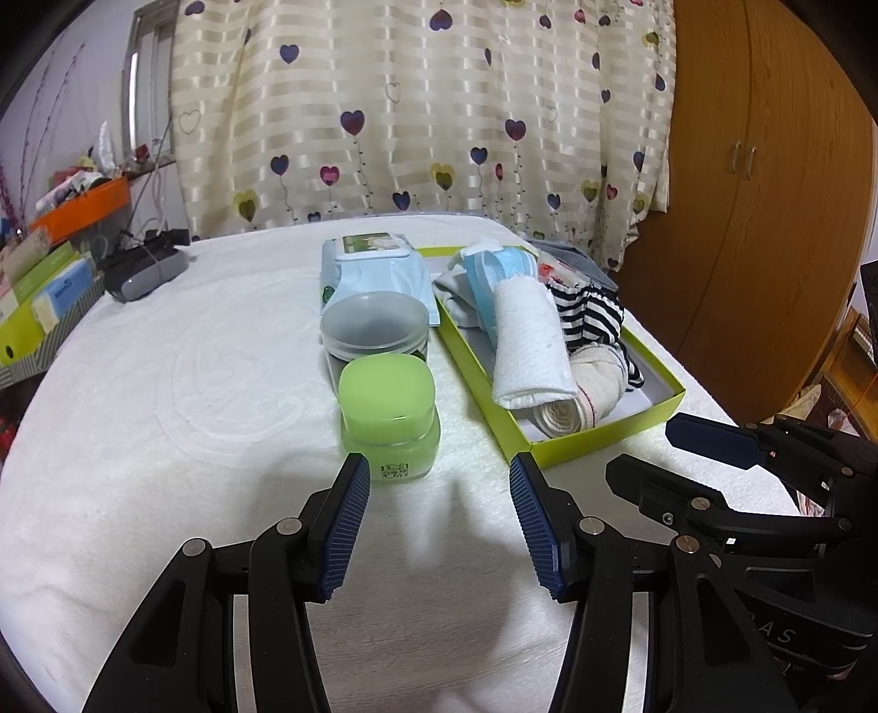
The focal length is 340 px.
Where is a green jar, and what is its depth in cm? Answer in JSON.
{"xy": [385, 392], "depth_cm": 15.9}
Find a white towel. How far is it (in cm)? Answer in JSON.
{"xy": [532, 367], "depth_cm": 17.6}
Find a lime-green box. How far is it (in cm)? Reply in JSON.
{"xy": [553, 451], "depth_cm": 18.3}
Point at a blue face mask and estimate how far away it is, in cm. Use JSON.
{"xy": [486, 268], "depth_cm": 24.0}
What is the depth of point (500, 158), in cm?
76.2
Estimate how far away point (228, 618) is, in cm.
5.2
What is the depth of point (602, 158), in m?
0.786
